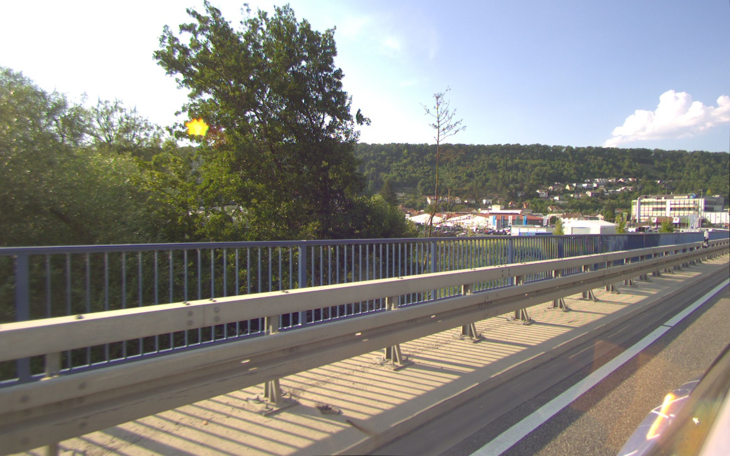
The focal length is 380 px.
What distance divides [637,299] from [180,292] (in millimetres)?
13679

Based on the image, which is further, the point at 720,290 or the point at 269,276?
the point at 269,276

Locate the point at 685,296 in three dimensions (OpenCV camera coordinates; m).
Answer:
(6.86, 1.48, 7.96)

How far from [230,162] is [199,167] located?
192 inches

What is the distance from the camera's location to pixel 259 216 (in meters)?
13.9

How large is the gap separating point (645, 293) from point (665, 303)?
507 millimetres

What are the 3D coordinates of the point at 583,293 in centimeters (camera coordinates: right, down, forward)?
(444, 134, 750)

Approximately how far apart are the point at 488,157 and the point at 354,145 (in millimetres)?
8901

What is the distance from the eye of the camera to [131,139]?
37307 mm

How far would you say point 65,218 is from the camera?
14395mm

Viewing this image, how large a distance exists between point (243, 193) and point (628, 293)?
37.9ft

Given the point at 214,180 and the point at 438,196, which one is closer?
the point at 214,180

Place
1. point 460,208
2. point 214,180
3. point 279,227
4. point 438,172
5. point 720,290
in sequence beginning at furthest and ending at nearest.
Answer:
point 438,172, point 460,208, point 279,227, point 214,180, point 720,290

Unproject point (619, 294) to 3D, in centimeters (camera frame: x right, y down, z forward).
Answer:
(519, 136, 754)

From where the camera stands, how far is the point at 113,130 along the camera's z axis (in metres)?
41.6

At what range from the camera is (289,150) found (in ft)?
52.7

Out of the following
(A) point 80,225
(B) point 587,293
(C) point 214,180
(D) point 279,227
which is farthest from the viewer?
(D) point 279,227

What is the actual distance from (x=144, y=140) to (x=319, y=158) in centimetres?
2825

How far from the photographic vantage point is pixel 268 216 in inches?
573

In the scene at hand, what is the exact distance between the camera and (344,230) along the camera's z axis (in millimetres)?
18332

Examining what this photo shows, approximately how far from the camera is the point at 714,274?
11.6 m

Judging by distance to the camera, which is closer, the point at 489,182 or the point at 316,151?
the point at 316,151

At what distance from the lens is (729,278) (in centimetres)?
1075
